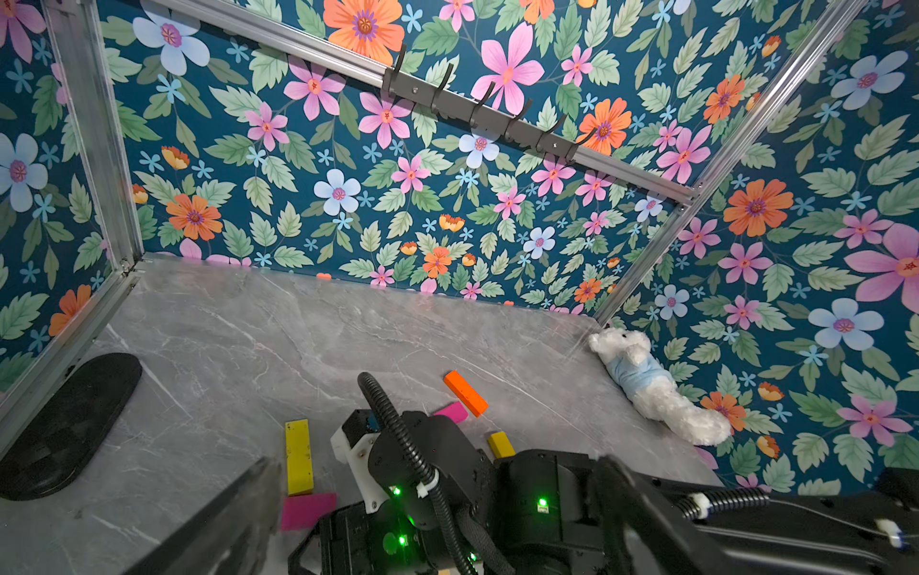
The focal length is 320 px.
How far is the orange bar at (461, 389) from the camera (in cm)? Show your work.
Actual size ≈ 9.0 cm
Endpoints: (447, 374), (483, 412)
Size in the image = √((483 − 447)² + (412 − 374)²) = 52 px
Depth = focal length × actual size / size in the image = 320 × 9.0 / 52 = 55.4 cm
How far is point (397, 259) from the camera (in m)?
0.742
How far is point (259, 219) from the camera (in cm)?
62.3
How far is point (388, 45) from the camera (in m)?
0.503
